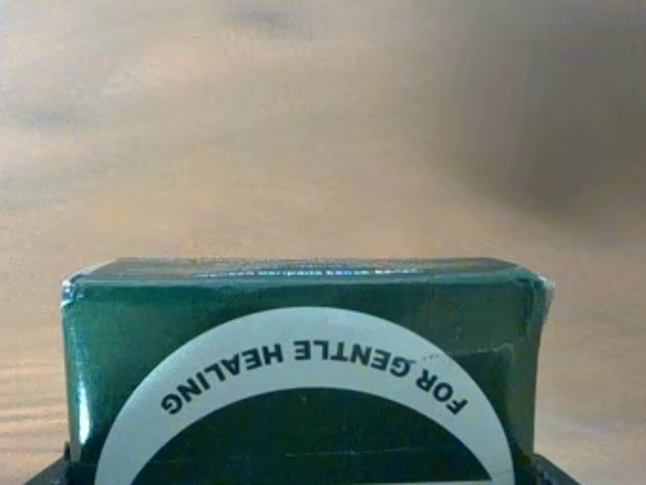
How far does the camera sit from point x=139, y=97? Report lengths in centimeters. 29.6
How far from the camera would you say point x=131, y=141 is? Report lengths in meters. 0.294
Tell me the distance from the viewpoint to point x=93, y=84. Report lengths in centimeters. 30.9
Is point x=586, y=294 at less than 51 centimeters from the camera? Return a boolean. True
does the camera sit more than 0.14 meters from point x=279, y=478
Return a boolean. False
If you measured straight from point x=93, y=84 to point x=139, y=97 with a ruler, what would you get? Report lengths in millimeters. 31
